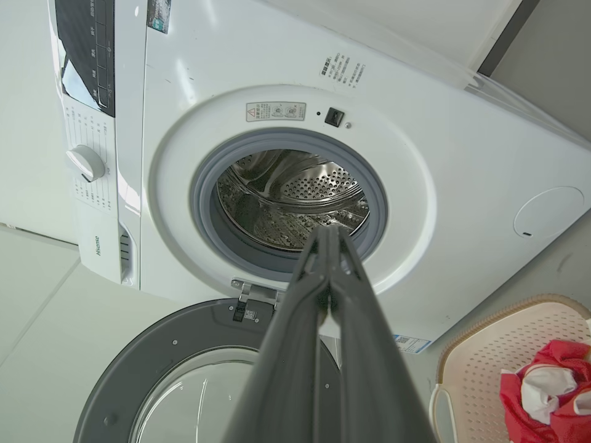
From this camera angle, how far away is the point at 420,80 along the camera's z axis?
35.3 centimetres

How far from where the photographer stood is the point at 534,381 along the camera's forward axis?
15.56 inches

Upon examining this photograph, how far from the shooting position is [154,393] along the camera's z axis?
21.39 inches

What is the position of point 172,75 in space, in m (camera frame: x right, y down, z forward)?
(-0.152, -0.180, 0.384)

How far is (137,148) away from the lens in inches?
18.04

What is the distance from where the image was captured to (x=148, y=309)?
1246 mm

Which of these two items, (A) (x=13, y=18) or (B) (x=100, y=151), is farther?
(A) (x=13, y=18)

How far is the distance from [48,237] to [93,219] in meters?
1.09

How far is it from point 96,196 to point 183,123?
0.730ft

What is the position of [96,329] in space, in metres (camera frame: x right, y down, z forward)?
(-0.719, 0.392, 1.152)

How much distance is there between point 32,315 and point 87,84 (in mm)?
1101

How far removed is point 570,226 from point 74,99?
2.625 ft

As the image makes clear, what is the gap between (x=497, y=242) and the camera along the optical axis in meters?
0.51

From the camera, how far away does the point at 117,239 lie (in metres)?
0.59

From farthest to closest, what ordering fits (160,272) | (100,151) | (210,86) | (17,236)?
(17,236) > (160,272) > (100,151) > (210,86)

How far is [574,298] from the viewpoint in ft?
1.54

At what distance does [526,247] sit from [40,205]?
164.6 cm

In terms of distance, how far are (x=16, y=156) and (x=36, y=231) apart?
0.38m

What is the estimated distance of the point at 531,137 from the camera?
0.38 meters

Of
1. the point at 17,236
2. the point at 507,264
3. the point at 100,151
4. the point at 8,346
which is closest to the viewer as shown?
the point at 100,151

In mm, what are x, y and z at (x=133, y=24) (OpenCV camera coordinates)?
(-183, -224, 352)

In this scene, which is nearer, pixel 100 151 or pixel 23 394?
pixel 100 151

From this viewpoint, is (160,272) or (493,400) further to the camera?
(160,272)
